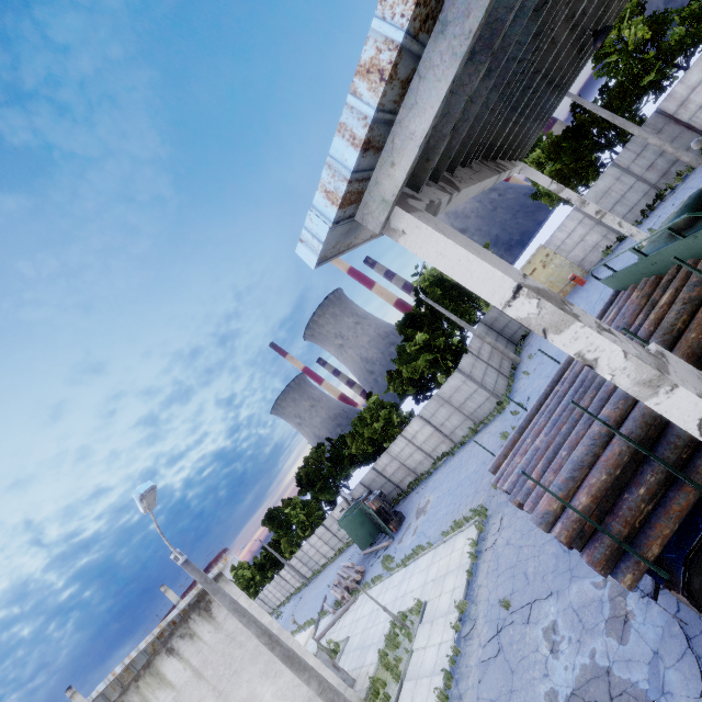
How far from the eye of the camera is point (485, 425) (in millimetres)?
23781

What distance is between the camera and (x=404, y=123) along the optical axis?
2875mm

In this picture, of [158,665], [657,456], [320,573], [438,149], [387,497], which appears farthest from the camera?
[320,573]

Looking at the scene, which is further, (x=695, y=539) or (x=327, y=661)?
(x=327, y=661)

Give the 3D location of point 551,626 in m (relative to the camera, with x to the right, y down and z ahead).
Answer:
(5.04, 6.95, 8.84)

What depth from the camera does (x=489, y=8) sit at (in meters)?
2.41

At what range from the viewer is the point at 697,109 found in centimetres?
1955

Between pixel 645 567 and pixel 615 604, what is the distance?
3387mm

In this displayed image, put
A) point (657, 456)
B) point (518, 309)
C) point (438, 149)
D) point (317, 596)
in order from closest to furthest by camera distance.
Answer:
point (518, 309)
point (438, 149)
point (657, 456)
point (317, 596)

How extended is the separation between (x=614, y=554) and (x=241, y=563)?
7923cm

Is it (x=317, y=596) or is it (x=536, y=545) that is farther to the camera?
(x=317, y=596)

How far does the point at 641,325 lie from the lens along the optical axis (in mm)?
6730

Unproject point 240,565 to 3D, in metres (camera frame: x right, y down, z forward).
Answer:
(-21.87, 42.54, 69.62)

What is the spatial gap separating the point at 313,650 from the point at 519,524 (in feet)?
72.9

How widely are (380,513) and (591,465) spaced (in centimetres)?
2277

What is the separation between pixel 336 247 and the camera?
138 inches

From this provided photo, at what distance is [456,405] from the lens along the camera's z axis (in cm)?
2544

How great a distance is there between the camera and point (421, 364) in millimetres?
28000

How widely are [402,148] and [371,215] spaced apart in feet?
2.02

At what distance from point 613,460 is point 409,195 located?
5304mm

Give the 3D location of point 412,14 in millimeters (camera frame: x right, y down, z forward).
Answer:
(389, -2108, 2201)

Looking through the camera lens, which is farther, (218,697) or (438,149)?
(218,697)

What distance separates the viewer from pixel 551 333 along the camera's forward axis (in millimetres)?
3289
